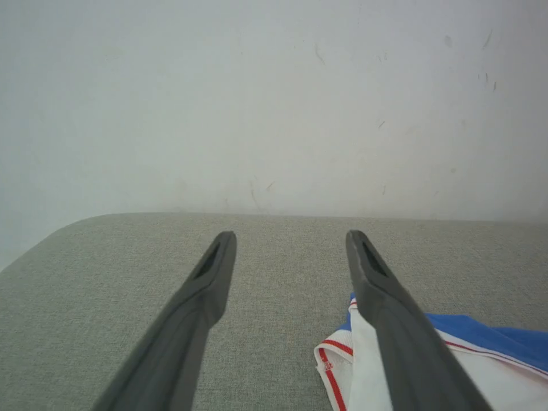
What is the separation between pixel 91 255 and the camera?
14.63 inches

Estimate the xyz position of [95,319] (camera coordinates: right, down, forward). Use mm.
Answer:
(-165, 106, 276)

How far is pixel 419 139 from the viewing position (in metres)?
0.49

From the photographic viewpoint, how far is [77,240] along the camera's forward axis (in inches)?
16.16

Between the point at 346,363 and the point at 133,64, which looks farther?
the point at 133,64

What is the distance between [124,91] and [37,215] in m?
0.38

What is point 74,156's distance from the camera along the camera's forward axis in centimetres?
57.3

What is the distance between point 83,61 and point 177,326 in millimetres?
570

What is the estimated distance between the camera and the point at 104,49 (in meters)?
0.46

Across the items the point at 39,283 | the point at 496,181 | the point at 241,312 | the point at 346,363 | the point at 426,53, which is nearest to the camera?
the point at 346,363

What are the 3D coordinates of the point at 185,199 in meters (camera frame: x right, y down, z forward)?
(-0.184, -0.013, 0.608)

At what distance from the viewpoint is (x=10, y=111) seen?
53.4 cm

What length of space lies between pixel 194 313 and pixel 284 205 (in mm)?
522

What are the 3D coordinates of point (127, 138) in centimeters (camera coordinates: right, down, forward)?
(-27.2, -12.4, 54.5)

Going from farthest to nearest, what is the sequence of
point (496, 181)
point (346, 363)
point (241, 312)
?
point (496, 181)
point (241, 312)
point (346, 363)

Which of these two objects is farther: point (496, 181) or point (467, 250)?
point (496, 181)

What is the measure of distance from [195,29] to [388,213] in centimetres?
48.3

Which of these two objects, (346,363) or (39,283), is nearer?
(346,363)

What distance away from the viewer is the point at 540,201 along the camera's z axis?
0.52m

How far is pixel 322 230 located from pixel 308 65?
10.61 inches

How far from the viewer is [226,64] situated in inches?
18.02

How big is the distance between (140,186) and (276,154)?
288mm

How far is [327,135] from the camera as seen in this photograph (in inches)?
19.84
